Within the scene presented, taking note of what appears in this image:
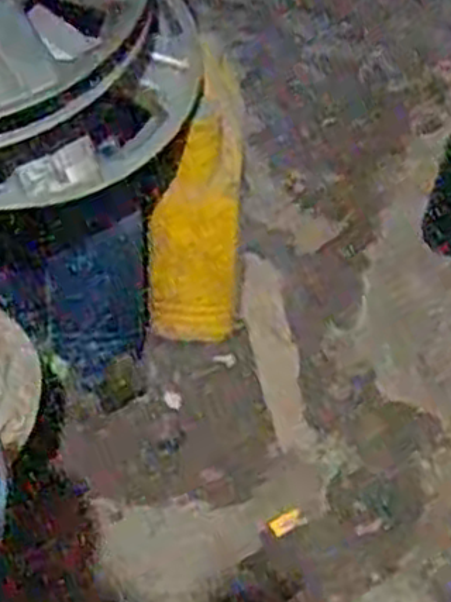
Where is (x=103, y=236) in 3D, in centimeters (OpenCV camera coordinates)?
(-11.6, -6.2, 91.3)

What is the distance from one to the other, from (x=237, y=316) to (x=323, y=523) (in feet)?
0.753

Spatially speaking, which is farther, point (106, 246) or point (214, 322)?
point (214, 322)

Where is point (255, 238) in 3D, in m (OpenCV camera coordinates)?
(0.036, -0.075, 1.161)

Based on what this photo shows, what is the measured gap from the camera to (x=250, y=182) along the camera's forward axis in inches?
48.60

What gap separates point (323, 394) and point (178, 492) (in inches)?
7.45

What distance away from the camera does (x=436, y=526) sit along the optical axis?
0.929 m

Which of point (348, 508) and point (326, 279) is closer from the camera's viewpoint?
point (348, 508)

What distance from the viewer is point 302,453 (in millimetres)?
977

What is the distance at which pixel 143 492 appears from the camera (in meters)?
0.930

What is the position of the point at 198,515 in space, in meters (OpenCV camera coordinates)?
(-0.026, 0.201, 0.929)

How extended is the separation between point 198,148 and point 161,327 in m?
0.215

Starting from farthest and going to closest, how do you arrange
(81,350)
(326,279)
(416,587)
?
(326,279) > (81,350) > (416,587)

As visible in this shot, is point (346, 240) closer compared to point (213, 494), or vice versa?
point (213, 494)

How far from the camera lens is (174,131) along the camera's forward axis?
0.831 meters

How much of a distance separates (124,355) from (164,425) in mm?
83

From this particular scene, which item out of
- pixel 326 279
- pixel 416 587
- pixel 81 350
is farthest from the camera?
pixel 326 279

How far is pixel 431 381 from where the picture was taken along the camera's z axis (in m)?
1.048

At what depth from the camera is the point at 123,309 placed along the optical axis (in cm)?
97.8

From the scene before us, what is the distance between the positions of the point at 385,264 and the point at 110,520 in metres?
0.455

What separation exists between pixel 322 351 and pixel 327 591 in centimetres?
26.7

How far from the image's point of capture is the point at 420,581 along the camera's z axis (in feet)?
2.951

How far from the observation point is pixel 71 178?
0.764 meters
